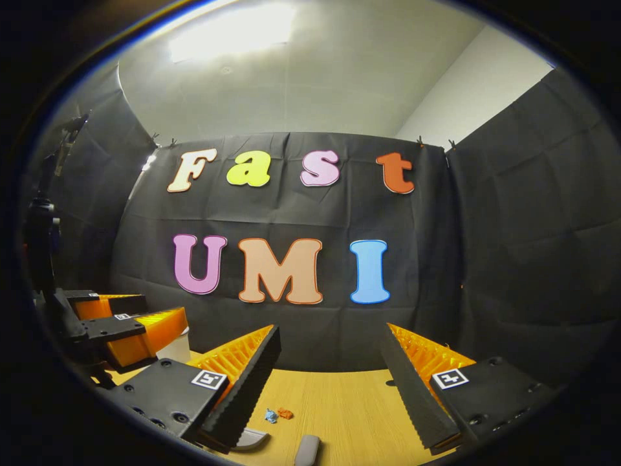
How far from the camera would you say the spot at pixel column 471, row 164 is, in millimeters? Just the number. 889
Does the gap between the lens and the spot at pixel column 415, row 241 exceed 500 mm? Yes.
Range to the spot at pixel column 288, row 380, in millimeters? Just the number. 555
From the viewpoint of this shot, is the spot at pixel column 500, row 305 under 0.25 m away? No.
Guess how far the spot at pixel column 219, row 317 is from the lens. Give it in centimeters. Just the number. 70.4
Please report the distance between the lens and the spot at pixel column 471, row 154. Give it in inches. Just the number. 34.6
